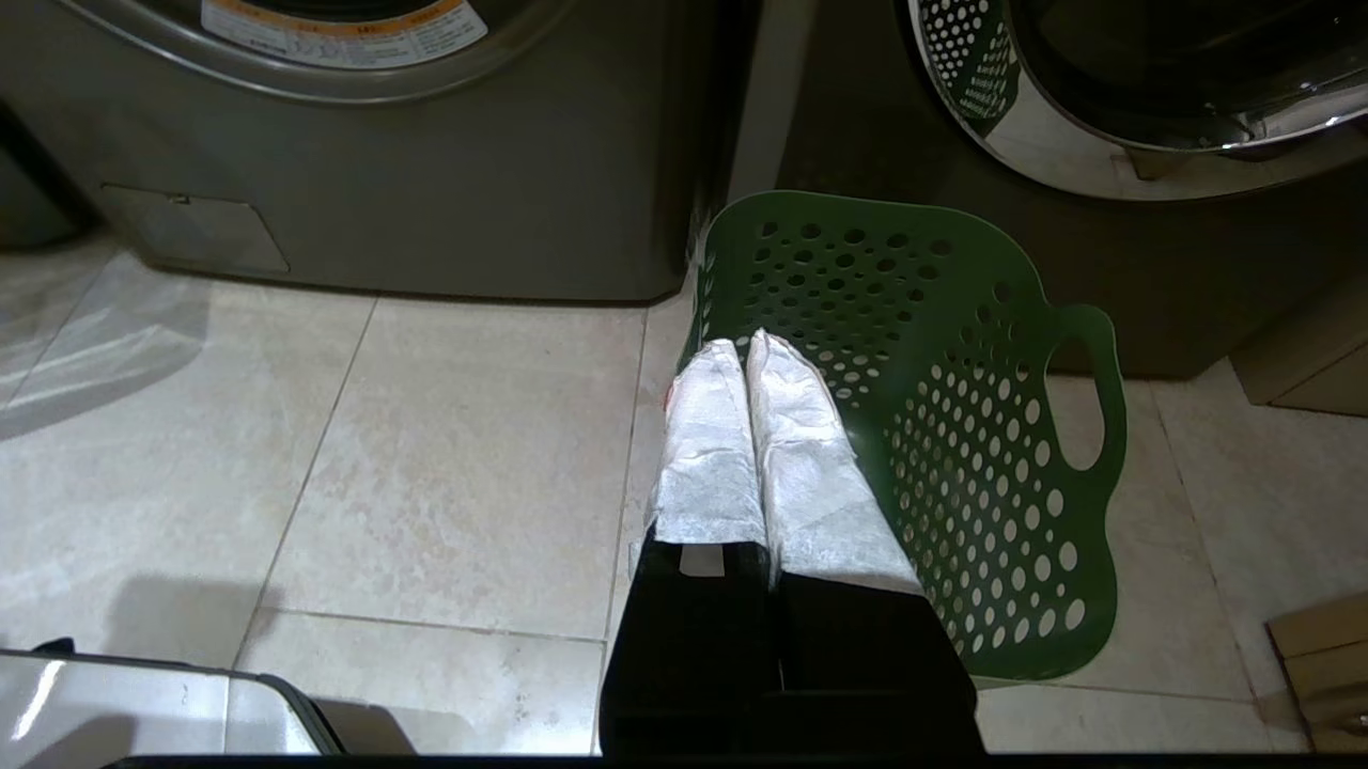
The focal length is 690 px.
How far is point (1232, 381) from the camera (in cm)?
92.2
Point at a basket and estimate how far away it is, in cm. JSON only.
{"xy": [962, 427], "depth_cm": 63.5}
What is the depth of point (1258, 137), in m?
0.56
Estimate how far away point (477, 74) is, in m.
0.59
